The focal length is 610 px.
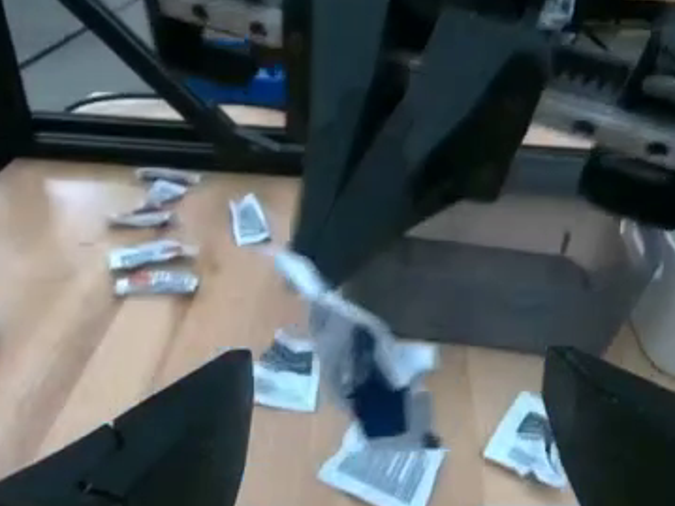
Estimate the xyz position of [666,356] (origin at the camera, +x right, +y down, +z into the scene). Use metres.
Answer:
(0.206, 0.065, 0.378)

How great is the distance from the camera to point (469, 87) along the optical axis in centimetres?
15.2

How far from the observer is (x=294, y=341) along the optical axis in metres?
0.392

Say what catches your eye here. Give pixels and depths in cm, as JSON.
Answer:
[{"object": "blurred packet", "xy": [350, 362], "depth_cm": 12.2}]

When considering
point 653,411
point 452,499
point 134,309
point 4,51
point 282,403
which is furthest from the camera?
point 4,51

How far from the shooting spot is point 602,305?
1.199 ft

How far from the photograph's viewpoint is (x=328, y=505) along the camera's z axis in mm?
296

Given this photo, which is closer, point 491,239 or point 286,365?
point 286,365

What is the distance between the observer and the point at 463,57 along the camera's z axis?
0.153m

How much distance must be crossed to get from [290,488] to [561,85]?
8.96 inches

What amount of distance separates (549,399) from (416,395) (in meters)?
0.027

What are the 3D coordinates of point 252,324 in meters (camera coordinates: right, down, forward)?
(-0.057, 0.048, 0.407)

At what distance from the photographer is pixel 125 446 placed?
6.7 centimetres

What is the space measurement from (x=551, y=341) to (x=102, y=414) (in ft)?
0.894

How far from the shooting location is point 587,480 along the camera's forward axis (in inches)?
3.53

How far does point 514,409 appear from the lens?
0.352 m

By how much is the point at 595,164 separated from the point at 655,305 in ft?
0.744

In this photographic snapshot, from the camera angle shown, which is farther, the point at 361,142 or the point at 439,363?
the point at 439,363
